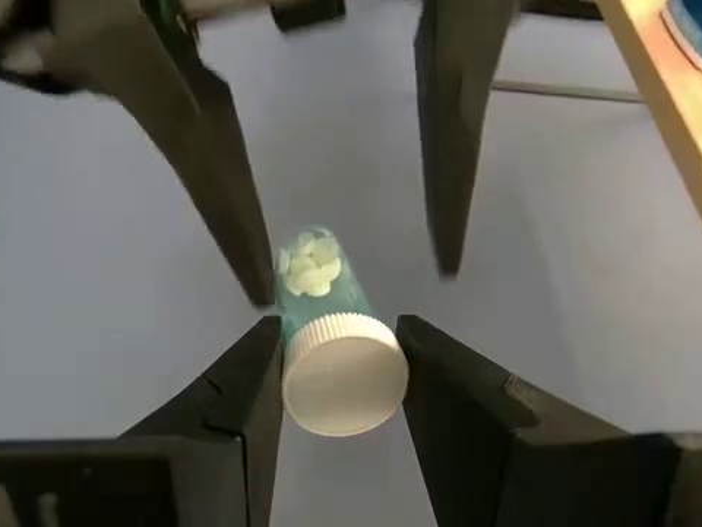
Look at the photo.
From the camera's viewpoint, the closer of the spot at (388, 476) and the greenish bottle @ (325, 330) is the greenish bottle @ (325, 330).
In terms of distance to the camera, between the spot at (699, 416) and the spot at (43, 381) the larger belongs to the spot at (699, 416).
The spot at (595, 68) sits 46.2 cm from the camera.
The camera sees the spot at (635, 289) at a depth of 34.7 cm.
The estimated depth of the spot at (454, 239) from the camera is 12.0 cm.
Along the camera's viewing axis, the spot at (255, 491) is 6.9 cm out.
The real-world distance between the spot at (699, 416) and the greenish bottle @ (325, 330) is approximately 31.7 cm.
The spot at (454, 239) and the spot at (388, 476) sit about 18.0 cm from each other.
